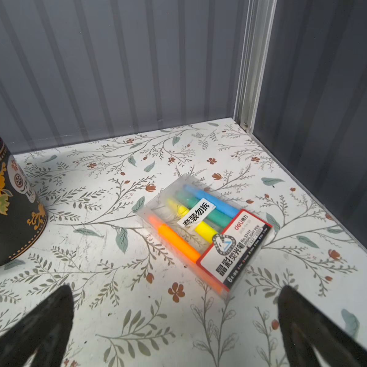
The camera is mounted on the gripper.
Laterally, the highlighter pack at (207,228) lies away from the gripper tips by 38 mm to the right.
